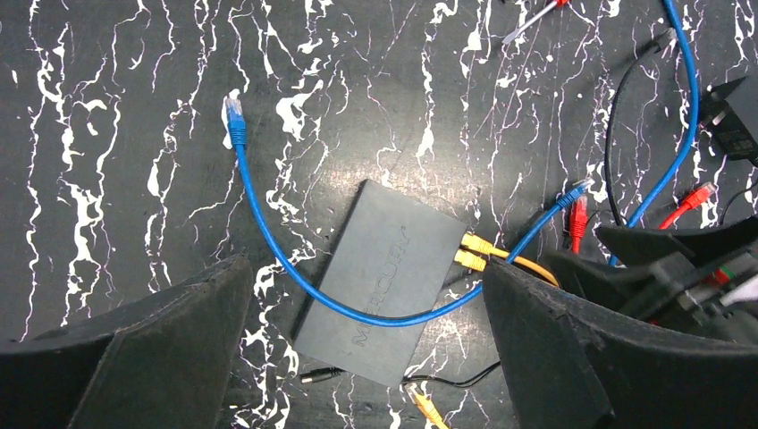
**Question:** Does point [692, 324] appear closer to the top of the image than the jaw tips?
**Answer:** No.

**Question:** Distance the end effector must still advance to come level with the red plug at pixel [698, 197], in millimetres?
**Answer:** 188 mm.

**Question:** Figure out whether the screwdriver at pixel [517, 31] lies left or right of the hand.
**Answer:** Right.

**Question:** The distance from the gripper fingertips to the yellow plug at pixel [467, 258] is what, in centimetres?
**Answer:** 22 cm.

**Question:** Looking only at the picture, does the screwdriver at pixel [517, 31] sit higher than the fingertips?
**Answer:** Yes.

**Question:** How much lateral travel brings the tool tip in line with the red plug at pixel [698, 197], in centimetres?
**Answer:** 34 cm to the right.

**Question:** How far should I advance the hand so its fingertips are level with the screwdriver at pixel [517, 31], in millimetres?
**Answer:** 286 mm.

